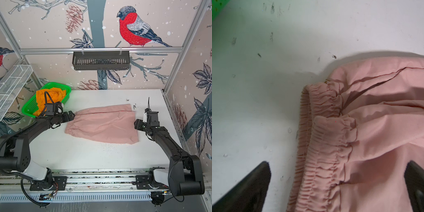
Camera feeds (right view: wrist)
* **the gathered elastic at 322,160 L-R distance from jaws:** Left by 1.5 cm
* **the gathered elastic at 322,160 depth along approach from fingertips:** 3.8 cm
